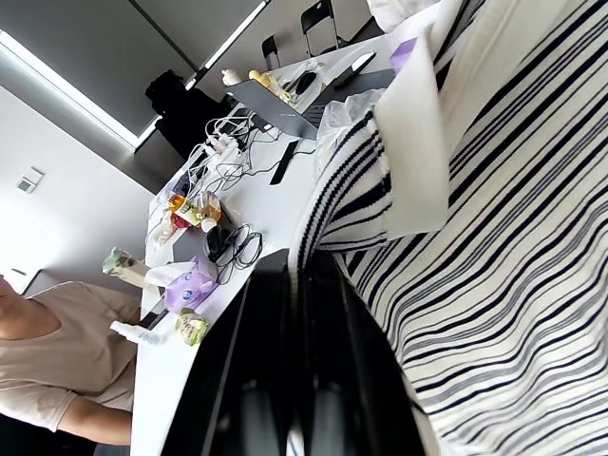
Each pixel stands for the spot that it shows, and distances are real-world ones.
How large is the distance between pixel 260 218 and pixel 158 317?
410 mm

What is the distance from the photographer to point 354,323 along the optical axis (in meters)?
0.063

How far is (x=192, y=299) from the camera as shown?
664 mm

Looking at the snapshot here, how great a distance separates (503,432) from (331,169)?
0.234 m

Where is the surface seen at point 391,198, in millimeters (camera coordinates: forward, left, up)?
(83, -25, 13)

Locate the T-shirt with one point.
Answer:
(494, 286)

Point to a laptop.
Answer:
(276, 100)

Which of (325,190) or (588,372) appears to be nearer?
(325,190)

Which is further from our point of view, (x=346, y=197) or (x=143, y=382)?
(x=143, y=382)

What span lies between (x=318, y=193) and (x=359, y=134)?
1.9cm

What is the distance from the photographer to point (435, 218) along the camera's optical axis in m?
0.093

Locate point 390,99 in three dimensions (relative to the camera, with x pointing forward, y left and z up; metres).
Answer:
(0.078, -0.023, 0.039)

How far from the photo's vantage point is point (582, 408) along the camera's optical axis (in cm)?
18.5

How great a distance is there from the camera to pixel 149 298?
87.5 centimetres

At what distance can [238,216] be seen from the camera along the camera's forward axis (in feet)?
2.637

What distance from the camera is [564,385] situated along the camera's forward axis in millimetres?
182

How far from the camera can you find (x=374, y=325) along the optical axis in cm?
6.5

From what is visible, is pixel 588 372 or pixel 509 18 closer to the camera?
pixel 509 18

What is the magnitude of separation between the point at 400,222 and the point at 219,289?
0.634 metres
